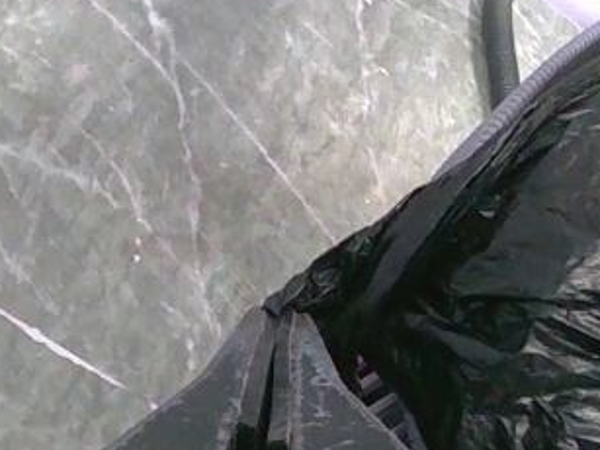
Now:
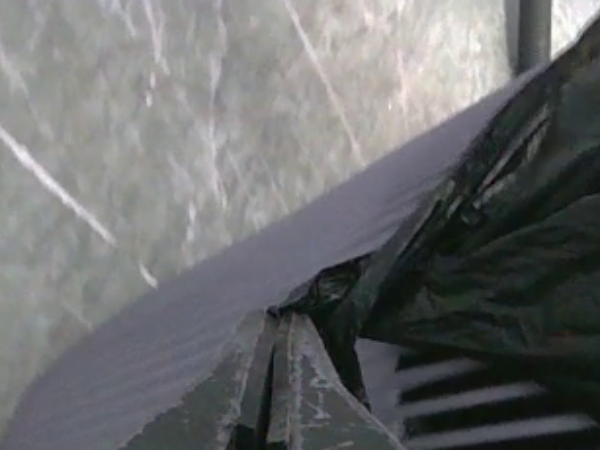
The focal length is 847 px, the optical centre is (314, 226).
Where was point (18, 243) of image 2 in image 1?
[41, 407]
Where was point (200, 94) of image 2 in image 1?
[183, 241]
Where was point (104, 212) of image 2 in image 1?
[111, 364]
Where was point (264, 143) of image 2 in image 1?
[249, 268]
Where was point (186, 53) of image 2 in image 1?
[165, 209]
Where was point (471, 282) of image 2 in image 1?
moved
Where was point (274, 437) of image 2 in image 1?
on the gripper
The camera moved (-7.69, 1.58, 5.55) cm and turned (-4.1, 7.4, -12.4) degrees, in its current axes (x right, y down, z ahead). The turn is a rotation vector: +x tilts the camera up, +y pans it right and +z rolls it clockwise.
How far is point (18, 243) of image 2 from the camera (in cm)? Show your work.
Same point in image 1: (41, 407)
Lens distortion: small
Corrected for the turn = (41, 407) rotated by (4.1, -7.4, 12.4) degrees = (-109, 276)
Shift in x = -109 - 18 = -127 px
Pixels from centre = -109 - 314 = -423 px
Depth = (focal length × move right - pixels from centre × move ahead) / shift = (847 × (-7.69) - (-423) × 5.55) / (-127) = (-6513.43 - (-2347.65)) / (-127) = -4165.78 / (-127) = 32.8 cm
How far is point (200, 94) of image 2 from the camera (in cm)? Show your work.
Same point in image 1: (183, 241)
Lens distortion: small
Corrected for the turn = (183, 241) rotated by (4.1, -7.4, 12.4) degrees = (75, 139)
Shift in x = 75 - 200 = -125 px
Pixels from centre = 75 - 314 = -239 px
Depth = (focal length × move right - pixels from centre × move ahead) / shift = (847 × (-7.69) - (-239) × 5.55) / (-125) = (-6513.43 - (-1326.45)) / (-125) = -5186.98 / (-125) = 41.5 cm
